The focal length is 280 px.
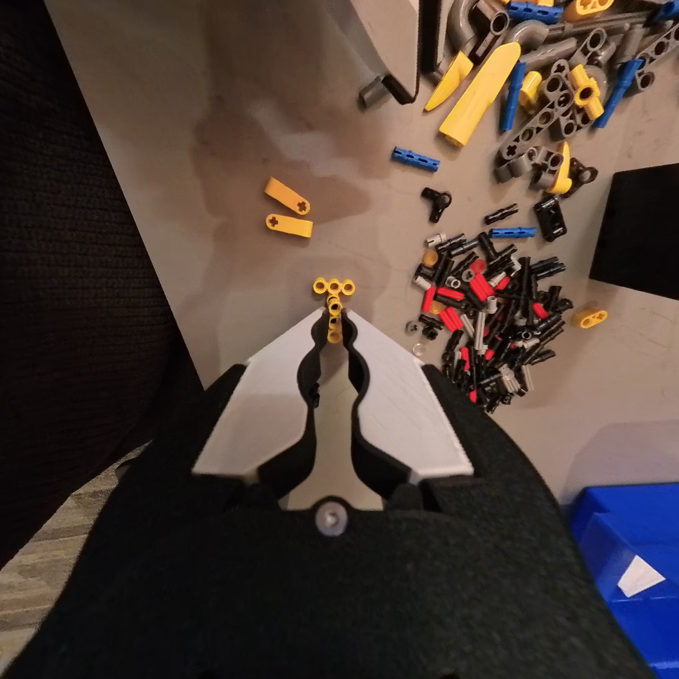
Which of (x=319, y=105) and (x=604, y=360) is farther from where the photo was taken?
(x=604, y=360)

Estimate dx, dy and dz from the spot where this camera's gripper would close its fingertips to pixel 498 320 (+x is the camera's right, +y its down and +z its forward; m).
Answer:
(0.099, 0.002, 0.024)

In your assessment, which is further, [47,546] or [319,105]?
[47,546]

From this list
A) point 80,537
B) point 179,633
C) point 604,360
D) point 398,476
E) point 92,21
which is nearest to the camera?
point 179,633

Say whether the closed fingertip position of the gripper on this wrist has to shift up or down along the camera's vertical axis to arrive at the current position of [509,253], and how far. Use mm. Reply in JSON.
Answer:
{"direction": "up", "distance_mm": 34}

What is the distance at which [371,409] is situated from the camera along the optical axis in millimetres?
80

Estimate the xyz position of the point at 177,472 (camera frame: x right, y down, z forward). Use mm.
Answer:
(-36, 30, 64)

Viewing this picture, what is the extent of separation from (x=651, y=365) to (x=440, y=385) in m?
0.218

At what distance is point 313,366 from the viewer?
104mm

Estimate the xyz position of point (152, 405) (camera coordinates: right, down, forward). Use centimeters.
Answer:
(-14.9, 5.3, 22.7)

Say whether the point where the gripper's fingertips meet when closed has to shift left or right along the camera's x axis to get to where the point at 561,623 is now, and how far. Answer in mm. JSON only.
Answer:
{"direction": "right", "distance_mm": 32}

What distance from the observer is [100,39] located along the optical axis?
0.121 m

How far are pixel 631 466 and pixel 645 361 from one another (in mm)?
104

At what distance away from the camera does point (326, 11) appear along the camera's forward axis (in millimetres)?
121

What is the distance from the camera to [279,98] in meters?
0.132

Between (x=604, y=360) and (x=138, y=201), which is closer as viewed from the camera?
(x=138, y=201)

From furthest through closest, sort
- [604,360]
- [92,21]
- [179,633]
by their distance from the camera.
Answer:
[604,360], [92,21], [179,633]

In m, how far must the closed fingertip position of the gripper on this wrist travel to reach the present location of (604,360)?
0.190

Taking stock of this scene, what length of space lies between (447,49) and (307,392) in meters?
0.162

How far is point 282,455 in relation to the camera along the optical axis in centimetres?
6.7

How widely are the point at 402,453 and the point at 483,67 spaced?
164 mm

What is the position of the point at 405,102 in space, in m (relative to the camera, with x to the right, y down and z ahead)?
(0.024, -0.085, 0.103)

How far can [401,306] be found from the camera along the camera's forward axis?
0.575ft

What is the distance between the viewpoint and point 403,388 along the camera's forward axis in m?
0.087

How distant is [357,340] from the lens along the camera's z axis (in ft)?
0.359

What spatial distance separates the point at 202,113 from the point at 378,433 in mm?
161

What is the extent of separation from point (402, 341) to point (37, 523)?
0.801ft
